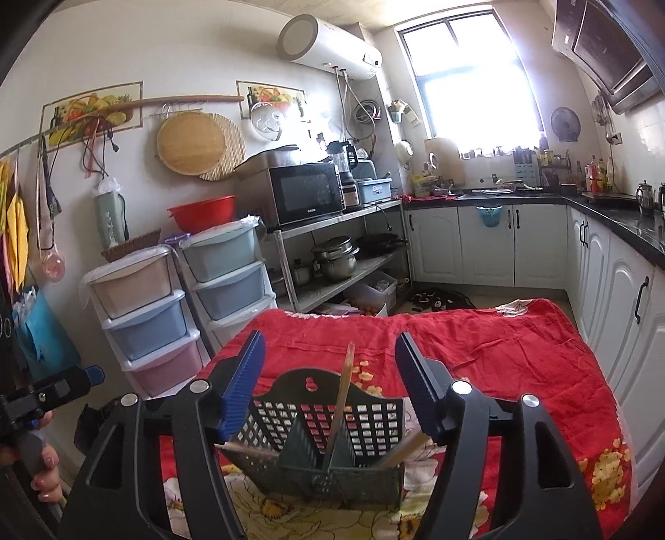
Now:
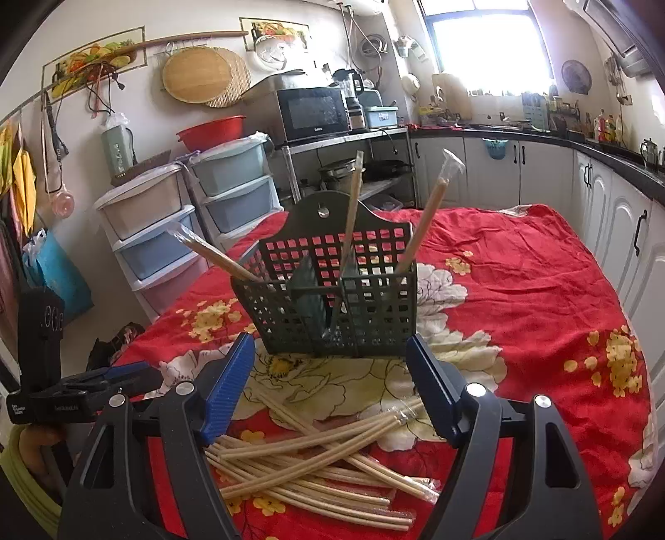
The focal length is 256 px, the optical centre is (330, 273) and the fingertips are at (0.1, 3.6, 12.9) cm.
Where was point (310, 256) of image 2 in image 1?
[298, 420]
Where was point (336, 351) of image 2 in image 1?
[326, 500]
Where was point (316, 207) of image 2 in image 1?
[304, 381]
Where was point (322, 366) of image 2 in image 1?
[312, 516]
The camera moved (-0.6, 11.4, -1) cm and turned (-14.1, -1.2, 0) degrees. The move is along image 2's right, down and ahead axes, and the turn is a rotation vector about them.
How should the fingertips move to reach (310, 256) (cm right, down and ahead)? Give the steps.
Match in image 1: (298, 420)
Lens distortion: too large to triangulate
Depth by eye ~ 28.6 cm
Right of the camera = (x - centre x) * depth / focal length = (310 - 330) * 28.6 / 256 = -2.2 cm
Down from the camera = (y - centre y) * depth / focal length = (256 - 273) * 28.6 / 256 = -1.9 cm
From the fingertips = (right, down, depth) - fingertips = (-2.2, -1.9, 28.6) - (0.1, 3.6, 12.9) = (-2.3, -5.5, 15.7) cm
Would closing now pinch that exact spot? no
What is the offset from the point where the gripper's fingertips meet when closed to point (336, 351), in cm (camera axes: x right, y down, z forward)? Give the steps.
Match in image 1: (326, 500)
Lens distortion: too large to triangulate
Depth by eye ~ 26.6 cm
Right of the camera ~ 0.7 cm
Down from the camera ~ 8.3 cm
From the fingertips = (right, down, depth) - fingertips = (0.7, 8.3, 26.6) - (0.1, 3.6, 12.9) = (0.6, 4.7, 13.7) cm
Would closing now pinch that exact spot? no
